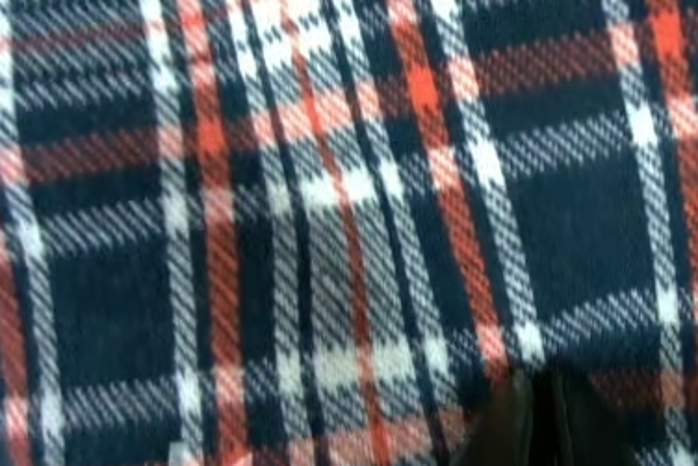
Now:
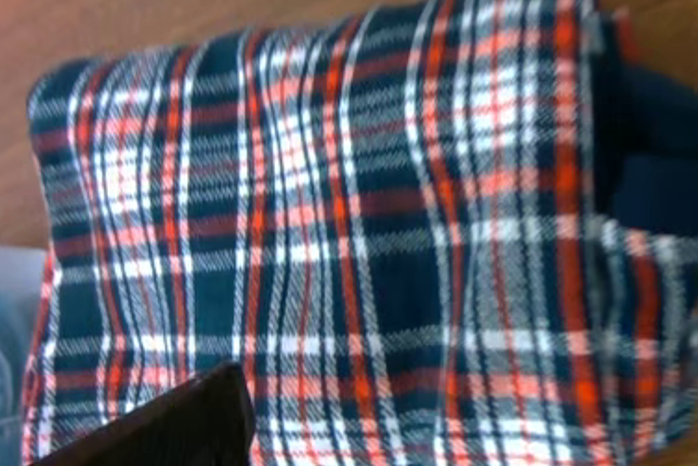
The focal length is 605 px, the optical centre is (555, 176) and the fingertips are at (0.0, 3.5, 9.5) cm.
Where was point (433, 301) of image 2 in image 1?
[636, 247]
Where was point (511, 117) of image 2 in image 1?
out of view
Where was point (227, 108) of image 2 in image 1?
out of view
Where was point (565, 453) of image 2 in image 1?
out of view
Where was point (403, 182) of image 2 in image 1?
[572, 23]
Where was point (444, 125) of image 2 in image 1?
out of view
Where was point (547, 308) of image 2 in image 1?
out of view
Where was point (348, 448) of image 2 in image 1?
out of view
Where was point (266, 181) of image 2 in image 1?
[216, 56]
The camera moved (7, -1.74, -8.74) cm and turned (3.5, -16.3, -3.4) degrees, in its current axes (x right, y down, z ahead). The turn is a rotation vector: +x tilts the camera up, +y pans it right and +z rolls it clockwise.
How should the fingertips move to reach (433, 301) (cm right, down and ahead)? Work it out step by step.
In image 1: (636, 247)
Lens distortion: small
Corrected for the turn = (636, 247) rotated by (-3.5, 16.3, 3.4) degrees = (819, 303)
Parallax in x = 819 - 433 = 386 px
Pixels from centre = 819 - 555 = 264 px
Depth = (focal length * move right - pixels from centre * move ahead) / parallax = (605 * 7 - 264 * (-8.74)) / 386 = (4235 - (-2307.36)) / 386 = 6542.36 / 386 = 16.9 cm
Right of the camera = (x - centre x) * depth / focal length = (433 - 555) * 16.9 / 605 = -3.4 cm
Down from the camera = (y - centre y) * depth / focal length = (301 - 176) * 16.9 / 605 = 3.5 cm
From the fingertips = (right, down, depth) - fingertips = (-3.4, 3.5, 16.9) - (0.0, 3.5, 9.5) = (-3.4, 0.0, 7.4) cm
Is that point where the fingertips would close? no
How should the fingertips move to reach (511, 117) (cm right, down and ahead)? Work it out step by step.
In image 1: out of view, so can't triangulate
Depth ~ 15.5 cm
Right of the camera = (x - centre x) * depth / focal length = (511 - 555) * 15.5 / 605 = -1.1 cm
Down from the camera = (y - centre y) * depth / focal length = (117 - 176) * 15.5 / 605 = -1.5 cm
From the fingertips = (right, down, depth) - fingertips = (-1.1, -1.5, 15.5) - (0.0, 3.5, 9.5) = (-1.1, -5.0, 6.0) cm
Is that point where the fingertips would close? no
